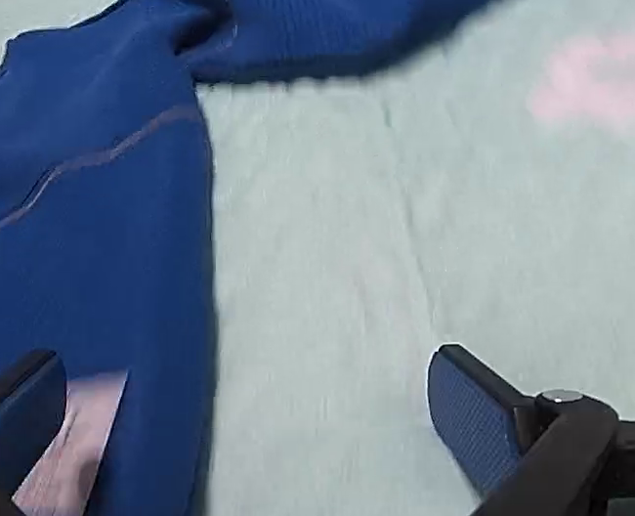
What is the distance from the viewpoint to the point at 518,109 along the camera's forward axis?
0.21 m

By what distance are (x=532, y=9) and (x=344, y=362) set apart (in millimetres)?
157

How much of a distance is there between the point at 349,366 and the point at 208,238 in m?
0.08

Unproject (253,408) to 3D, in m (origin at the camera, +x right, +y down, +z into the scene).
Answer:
(-0.014, 0.035, 0.167)

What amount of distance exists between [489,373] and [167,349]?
90mm

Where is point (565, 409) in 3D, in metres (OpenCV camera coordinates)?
(0.034, 0.021, 0.095)

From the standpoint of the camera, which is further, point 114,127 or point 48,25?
point 48,25

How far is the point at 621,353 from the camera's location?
13.6 cm

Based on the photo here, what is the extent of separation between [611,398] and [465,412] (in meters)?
0.03

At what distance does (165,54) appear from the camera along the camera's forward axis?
31.6 centimetres

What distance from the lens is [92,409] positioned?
0.17 m

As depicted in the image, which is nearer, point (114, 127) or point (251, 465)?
point (251, 465)

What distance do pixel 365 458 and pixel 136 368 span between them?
6.4 cm

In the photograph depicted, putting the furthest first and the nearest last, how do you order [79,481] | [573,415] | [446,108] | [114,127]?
1. [114,127]
2. [446,108]
3. [79,481]
4. [573,415]

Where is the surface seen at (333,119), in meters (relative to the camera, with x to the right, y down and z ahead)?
(0.006, -0.047, 0.247)

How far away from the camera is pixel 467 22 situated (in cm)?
26.0

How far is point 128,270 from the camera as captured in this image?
0.21 metres

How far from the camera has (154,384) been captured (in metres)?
0.17

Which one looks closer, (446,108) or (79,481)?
(79,481)

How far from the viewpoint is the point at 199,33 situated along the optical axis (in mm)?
335

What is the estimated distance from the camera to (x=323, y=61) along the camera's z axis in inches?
10.70

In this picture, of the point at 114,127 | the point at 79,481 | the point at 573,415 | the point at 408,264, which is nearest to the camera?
the point at 573,415

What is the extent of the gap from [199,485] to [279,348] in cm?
4.0
